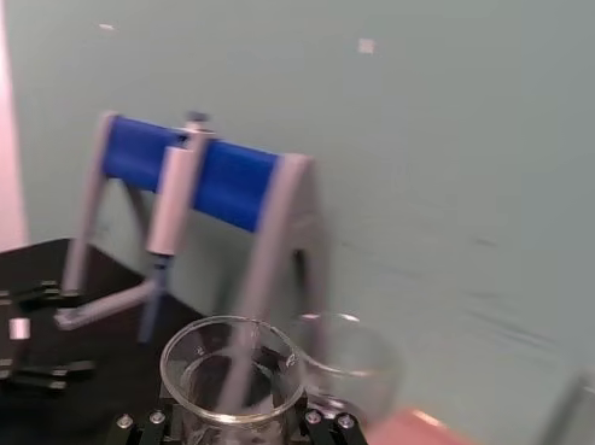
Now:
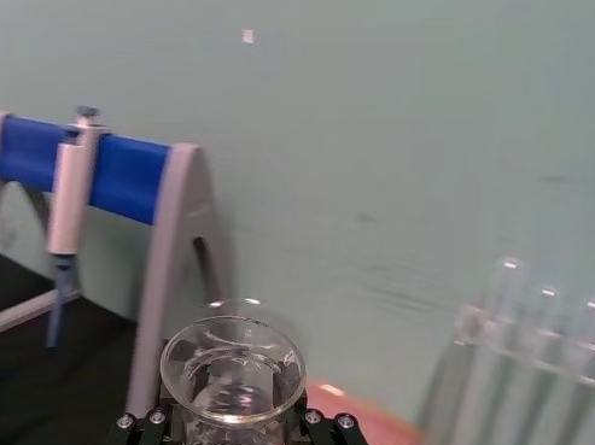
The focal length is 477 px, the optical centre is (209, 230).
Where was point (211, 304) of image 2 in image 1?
[305, 316]
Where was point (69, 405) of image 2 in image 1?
[156, 402]
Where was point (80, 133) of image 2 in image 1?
[189, 137]
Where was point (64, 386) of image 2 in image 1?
[152, 382]
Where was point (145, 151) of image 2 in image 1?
[252, 158]
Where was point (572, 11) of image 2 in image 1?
out of view
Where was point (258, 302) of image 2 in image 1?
[355, 319]
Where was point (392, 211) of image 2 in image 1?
[518, 237]
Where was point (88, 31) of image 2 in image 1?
[199, 37]
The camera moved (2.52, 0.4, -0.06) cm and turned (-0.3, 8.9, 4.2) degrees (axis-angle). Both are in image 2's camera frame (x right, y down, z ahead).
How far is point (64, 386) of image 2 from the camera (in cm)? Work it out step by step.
Same point in image 1: (152, 382)
Lens distortion: small
Corrected for the turn = (152, 382) rotated by (0.3, -8.9, -4.2) degrees = (87, 390)
Shift in x = 87 - 64 = 23 px
Pixels from centre = 87 - 209 = -122 px
Depth = (focal length × move right - pixels from centre × move ahead) / shift = (477 × 2.52 - (-122) × (-0.06)) / 23 = (1202.04 - 7.32) / 23 = 1194.72 / 23 = 51.9 cm
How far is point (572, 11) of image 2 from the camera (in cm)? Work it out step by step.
Same point in image 1: out of view, so can't triangulate
Depth ≈ 28.2 cm
